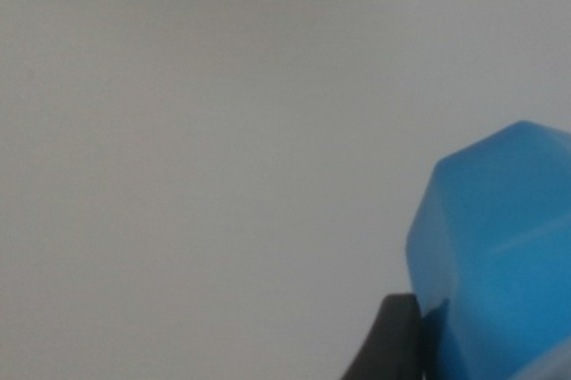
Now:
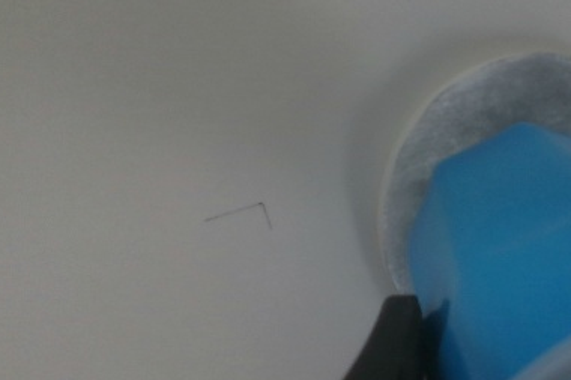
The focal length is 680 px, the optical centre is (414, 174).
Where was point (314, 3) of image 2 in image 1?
out of view
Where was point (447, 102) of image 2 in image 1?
out of view
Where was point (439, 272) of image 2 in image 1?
moved
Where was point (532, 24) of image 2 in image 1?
out of view
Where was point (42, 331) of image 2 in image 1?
out of view
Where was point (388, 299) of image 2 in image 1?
on the gripper
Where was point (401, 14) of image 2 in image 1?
out of view
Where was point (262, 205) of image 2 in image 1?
out of view
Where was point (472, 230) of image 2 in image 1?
moved
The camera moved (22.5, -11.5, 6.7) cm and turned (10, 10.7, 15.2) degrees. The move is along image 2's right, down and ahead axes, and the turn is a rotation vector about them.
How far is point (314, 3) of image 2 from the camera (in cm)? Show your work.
In image 1: out of view, so can't triangulate
Depth ≈ 18.9 cm
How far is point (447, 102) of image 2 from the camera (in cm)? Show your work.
In image 1: out of view, so can't triangulate
Depth ≈ 18.9 cm
